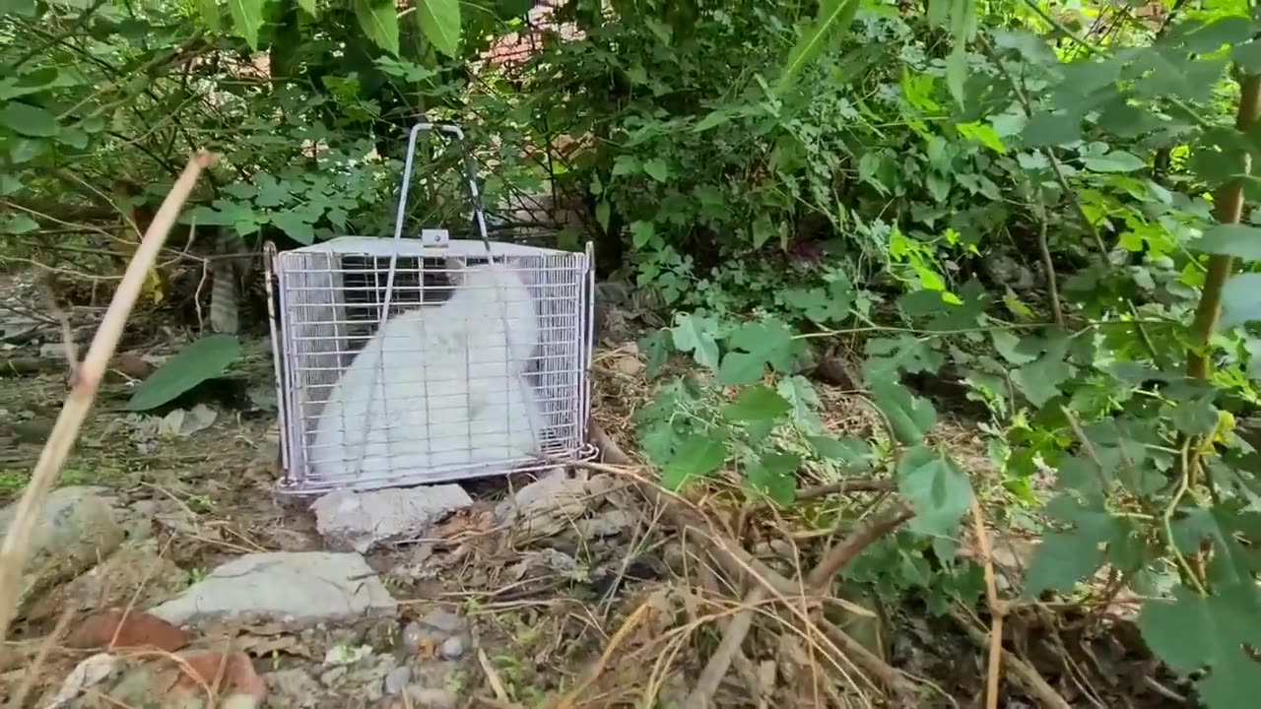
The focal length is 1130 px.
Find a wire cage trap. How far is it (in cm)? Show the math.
Position in the image: (428, 354)
Opposite edges: (276, 373), (591, 333)
Span in the image = √((591 - 276)² + (373 - 333)²) = 318 px
True span ≈ 42.7 cm
Distance = focal length · true span / span in the image = 1130 · 42.7 / 318 = 151.7 cm
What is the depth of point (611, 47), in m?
2.003
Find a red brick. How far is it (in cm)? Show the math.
Position in the image: (127, 632)
Opposite edges: (72, 629), (187, 633)
Span in the image = √((187 - 72)² + (633 - 629)²) = 115 px
True span ≈ 11.6 cm
Distance = focal length · true span / span in the image = 1130 · 11.6 / 115 = 114.0 cm
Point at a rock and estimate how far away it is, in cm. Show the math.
Position in the image: (284, 589)
Opposite edges: (150, 610), (382, 584)
Span in the image = √((382 - 150)² + (610 - 584)²) = 233 px
True span ≈ 25.6 cm
Distance = focal length · true span / span in the image = 1130 · 25.6 / 233 = 124.2 cm
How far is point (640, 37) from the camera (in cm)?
199.6
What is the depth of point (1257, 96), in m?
1.018
